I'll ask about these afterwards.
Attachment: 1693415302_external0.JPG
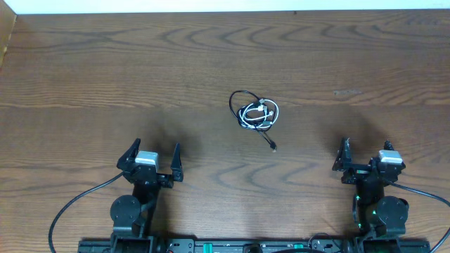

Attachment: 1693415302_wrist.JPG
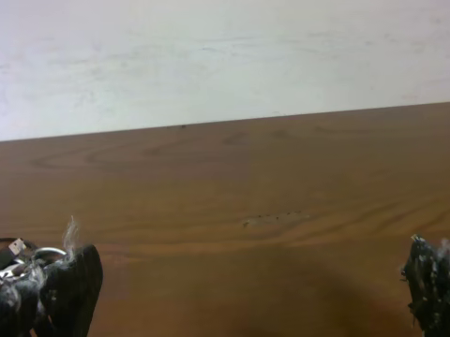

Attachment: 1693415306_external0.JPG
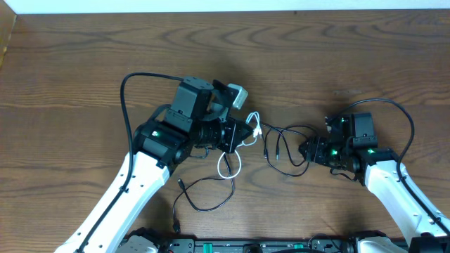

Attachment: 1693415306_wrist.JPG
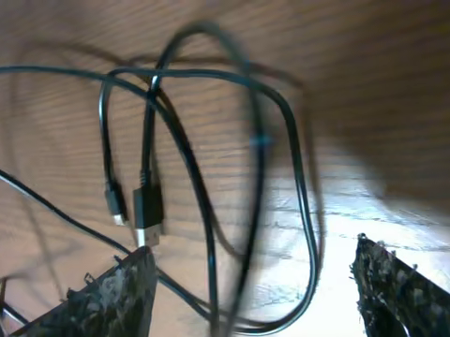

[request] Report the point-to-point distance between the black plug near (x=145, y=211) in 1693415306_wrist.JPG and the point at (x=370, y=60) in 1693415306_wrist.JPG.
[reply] 12.9 cm
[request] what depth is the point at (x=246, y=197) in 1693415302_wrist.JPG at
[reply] 39.5 cm
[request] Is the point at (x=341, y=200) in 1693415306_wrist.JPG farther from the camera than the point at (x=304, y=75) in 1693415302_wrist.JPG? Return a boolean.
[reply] False
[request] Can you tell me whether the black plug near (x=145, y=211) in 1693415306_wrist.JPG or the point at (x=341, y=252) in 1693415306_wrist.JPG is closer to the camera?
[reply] The point at (x=341, y=252) in 1693415306_wrist.JPG
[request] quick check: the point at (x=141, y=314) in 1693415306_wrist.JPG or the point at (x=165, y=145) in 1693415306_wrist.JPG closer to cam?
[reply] The point at (x=141, y=314) in 1693415306_wrist.JPG
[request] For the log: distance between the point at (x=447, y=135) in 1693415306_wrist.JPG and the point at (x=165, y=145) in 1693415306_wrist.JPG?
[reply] 12.4 cm
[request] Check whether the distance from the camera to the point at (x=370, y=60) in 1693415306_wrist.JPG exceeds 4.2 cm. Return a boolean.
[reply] True
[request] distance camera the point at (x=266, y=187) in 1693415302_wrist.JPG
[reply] 40.9 cm
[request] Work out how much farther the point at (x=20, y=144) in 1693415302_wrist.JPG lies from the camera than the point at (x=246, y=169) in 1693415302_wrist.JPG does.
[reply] 14.9 cm
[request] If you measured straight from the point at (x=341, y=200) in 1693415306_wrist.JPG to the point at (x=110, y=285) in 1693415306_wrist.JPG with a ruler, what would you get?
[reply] 8.9 cm
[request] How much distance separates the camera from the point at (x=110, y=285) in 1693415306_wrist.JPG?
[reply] 7.3 cm
